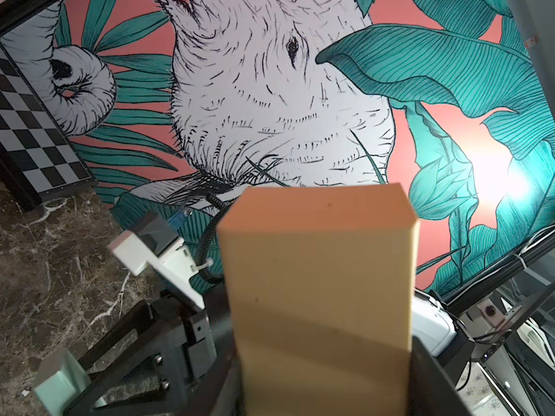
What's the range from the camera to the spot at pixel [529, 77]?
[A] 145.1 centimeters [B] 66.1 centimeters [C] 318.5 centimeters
[B]

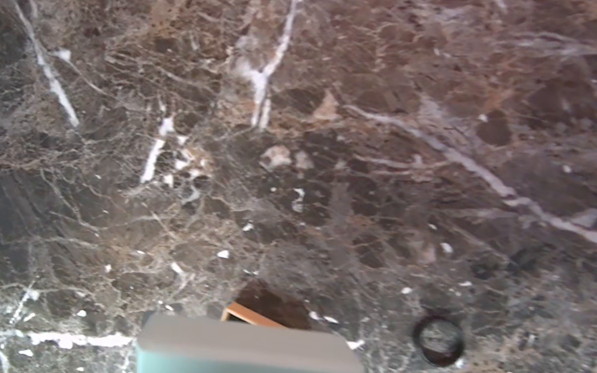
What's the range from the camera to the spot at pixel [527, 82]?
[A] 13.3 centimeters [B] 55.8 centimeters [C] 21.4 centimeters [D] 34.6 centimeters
[C]

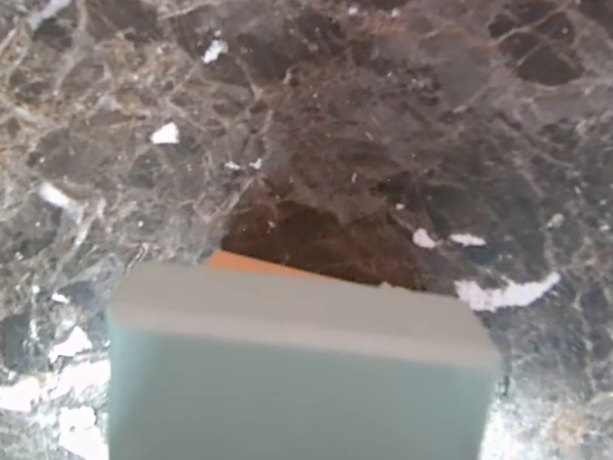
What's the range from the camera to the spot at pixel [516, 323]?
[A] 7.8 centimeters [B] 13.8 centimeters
[B]

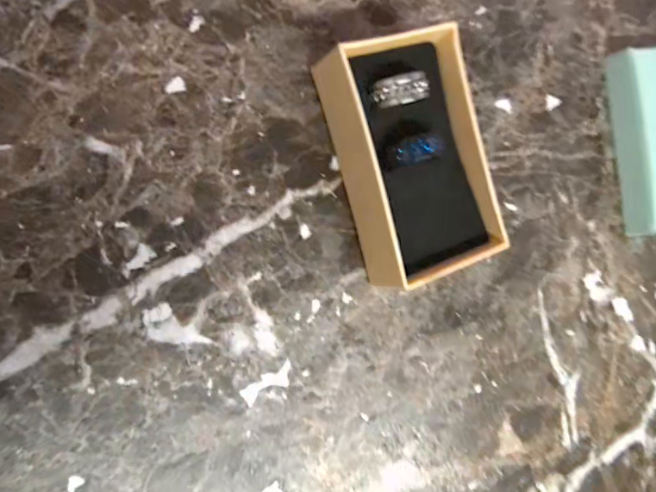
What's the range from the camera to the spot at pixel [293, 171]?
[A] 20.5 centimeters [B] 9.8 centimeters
[A]

